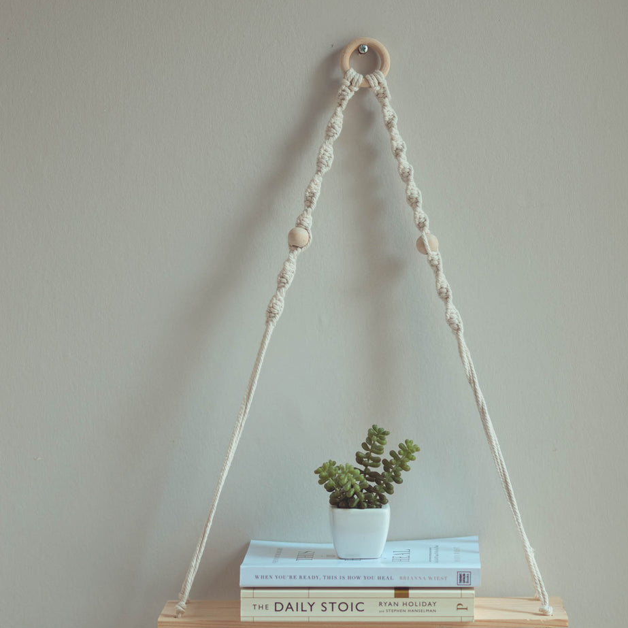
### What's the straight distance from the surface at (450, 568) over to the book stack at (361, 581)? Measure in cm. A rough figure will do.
Just about 7 cm.

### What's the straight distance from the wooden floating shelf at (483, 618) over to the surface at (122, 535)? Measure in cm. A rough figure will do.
Just about 34 cm.

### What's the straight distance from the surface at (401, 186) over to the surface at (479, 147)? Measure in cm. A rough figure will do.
Just about 8 cm.

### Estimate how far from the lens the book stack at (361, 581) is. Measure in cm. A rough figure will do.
It's 87 cm away.

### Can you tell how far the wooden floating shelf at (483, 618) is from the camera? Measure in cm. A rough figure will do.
Roughly 88 cm from the viewpoint.

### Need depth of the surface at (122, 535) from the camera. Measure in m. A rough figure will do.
0.97 m, roughly.

